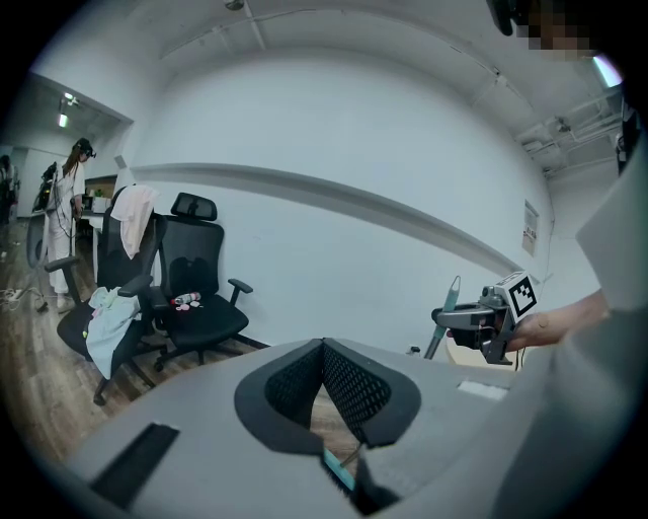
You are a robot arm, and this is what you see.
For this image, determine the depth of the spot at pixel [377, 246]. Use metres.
about 1.112 metres

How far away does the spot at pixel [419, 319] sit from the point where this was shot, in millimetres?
about 1158 millimetres

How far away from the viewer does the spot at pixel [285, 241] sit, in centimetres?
about 114.3 centimetres

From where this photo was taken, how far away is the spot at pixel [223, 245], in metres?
about 1.173 metres

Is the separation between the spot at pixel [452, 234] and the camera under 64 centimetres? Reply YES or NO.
NO

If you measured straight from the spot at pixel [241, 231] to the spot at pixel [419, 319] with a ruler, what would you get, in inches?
about 66.2 inches

